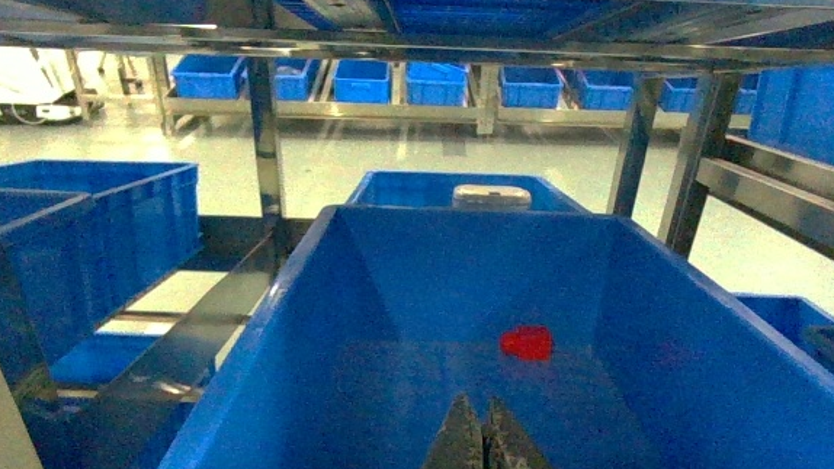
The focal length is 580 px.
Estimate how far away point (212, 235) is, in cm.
111.3
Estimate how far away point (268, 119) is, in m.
1.008
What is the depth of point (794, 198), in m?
0.770
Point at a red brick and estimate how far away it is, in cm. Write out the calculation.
Location: (528, 341)
Endpoints: (500, 343), (552, 343)
Apparent span = 552 − 500 = 52 px
Actual span ≈ 6.3 cm
Depth = focal length × actual span / apparent span = 580 × 6.3 / 52 = 70.3 cm
